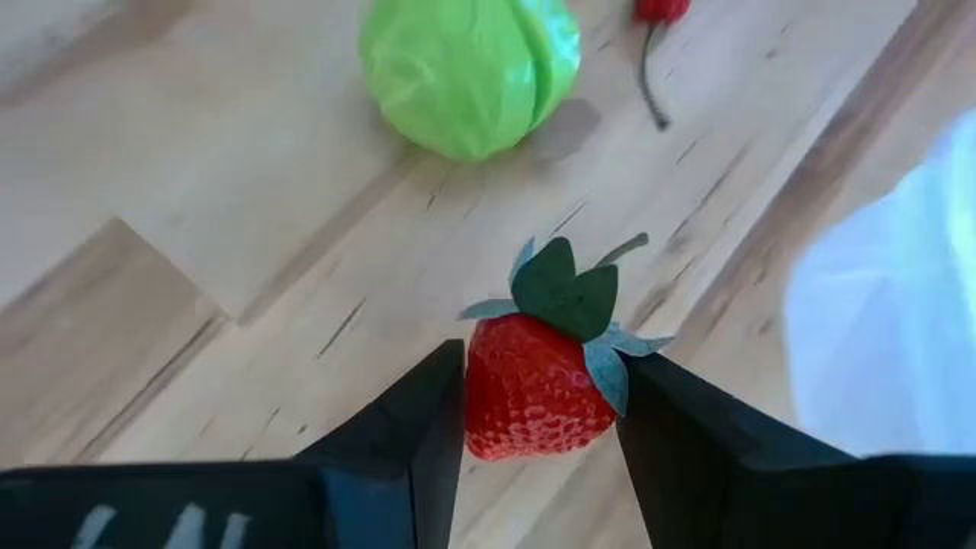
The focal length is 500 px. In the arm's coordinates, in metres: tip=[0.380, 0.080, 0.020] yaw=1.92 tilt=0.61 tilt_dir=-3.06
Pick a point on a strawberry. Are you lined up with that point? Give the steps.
Strawberry: pixel (529, 380)
Going straight down, the gripper lands at: (540, 360)
Offset right in the image ≈ -0.006 m
Offset up in the image ≈ -0.005 m
Image right, in the arm's axes = (cos(yaw), sin(yaw)) = (cos(1.92), sin(1.92)) = (-0.342, 0.940)
Image up, in the arm's axes = (-sin(yaw), cos(yaw)) = (-0.940, -0.342)
Move = offset right × image right + offset up × image up = -0.006 × (-0.342, 0.940) + (-0.005) × (-0.940, -0.342) = (0.007, -0.004) m
New position = tip + move = (0.380, 0.080) + (0.007, -0.004) = (0.387, 0.076) m
Distance to move = √(0.007² + (-0.004)²) = 0.008 m
Lined up (within 0.02 m)? 0.008 < 0.02, so yes
